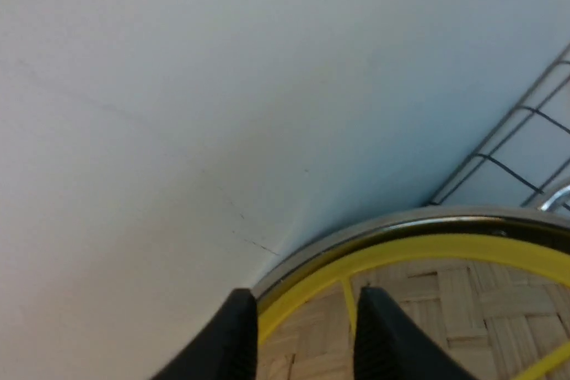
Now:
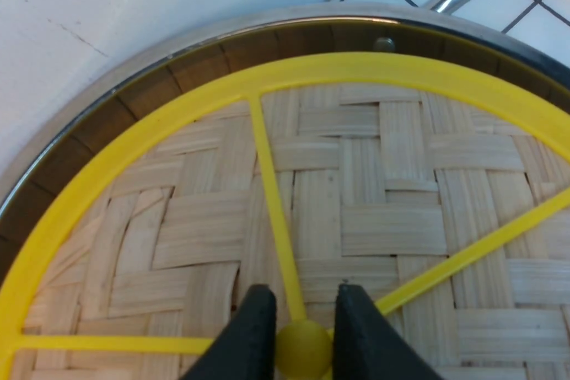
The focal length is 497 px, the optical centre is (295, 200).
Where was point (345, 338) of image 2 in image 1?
on the gripper
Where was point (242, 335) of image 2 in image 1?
on the gripper
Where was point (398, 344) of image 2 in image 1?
on the gripper
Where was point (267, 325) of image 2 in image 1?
on the gripper
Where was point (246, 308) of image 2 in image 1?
on the gripper
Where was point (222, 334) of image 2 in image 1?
on the gripper
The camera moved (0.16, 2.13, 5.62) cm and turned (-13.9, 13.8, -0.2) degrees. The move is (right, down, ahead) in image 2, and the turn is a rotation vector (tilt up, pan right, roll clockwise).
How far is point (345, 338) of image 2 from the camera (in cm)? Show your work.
In image 1: it moves with the camera, so can't triangulate
Estimated depth: about 9.9 cm
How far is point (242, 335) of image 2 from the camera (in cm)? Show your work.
In image 1: it moves with the camera, so can't triangulate
Estimated depth: about 9.1 cm
